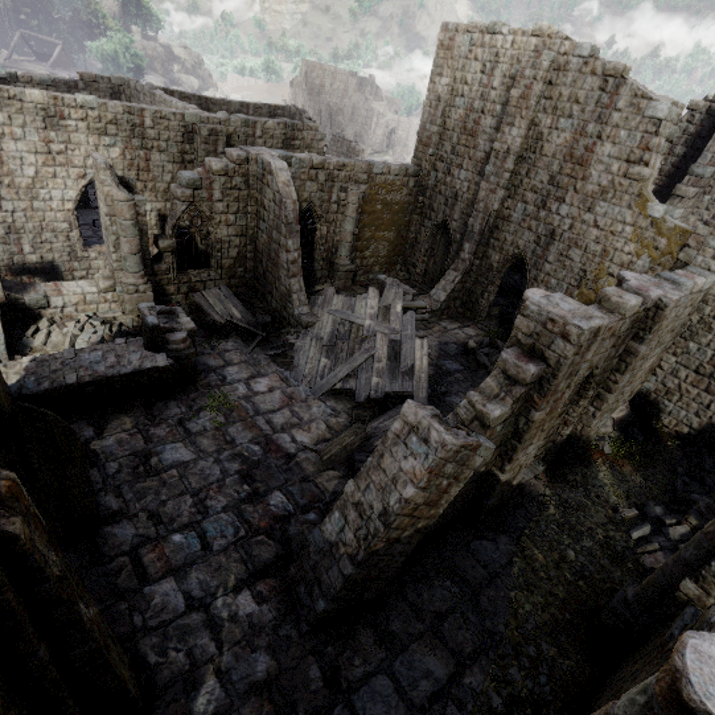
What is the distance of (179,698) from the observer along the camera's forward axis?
684 cm

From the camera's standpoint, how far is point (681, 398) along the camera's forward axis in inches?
620

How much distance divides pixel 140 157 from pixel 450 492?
18713 millimetres

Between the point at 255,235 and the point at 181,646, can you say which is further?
the point at 255,235

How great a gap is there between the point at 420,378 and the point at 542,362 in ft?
20.9

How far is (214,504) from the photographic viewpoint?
10.2m

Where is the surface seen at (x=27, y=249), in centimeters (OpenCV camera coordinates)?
(-1336, -431, 1735)

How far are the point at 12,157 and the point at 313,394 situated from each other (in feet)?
46.0

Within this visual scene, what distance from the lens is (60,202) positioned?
17304mm

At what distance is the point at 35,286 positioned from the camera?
15.5 m

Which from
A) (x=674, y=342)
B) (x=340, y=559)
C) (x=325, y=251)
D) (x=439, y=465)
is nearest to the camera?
(x=439, y=465)

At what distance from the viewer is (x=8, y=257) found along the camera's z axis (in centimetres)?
1710

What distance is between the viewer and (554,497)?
12.4m

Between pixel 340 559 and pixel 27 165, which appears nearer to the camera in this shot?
pixel 340 559

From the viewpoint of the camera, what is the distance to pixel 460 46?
20.3m

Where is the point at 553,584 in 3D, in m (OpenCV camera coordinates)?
(4.73, 5.52, 9.93)

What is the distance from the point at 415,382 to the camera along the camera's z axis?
14748 millimetres

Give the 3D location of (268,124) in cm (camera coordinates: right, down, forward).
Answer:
(-427, -1112, 2107)

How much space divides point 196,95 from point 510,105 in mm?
19410

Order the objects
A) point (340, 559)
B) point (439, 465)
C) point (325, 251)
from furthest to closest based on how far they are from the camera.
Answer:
1. point (325, 251)
2. point (340, 559)
3. point (439, 465)

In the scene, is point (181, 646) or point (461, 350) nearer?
point (181, 646)

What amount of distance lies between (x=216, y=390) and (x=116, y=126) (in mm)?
11916

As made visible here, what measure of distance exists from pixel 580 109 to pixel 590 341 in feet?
42.3
